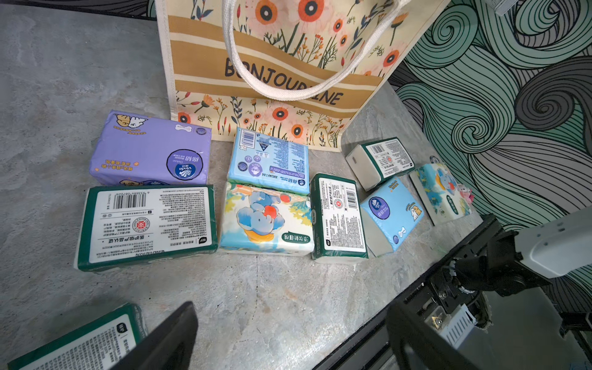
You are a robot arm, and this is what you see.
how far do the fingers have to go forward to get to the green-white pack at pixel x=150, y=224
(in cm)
14.1
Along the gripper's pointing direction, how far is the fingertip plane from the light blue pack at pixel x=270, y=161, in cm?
26.4
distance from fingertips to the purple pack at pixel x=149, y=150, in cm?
28.6
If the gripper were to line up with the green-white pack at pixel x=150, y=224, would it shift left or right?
left
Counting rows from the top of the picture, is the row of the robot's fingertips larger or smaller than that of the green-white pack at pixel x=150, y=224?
larger
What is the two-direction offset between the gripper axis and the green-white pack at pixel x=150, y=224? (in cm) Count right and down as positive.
-16.8, 5.9
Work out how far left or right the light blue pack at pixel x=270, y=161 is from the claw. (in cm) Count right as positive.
-3.6
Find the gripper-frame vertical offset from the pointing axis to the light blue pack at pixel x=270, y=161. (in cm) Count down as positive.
2.9
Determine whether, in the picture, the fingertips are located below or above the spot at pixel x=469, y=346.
above
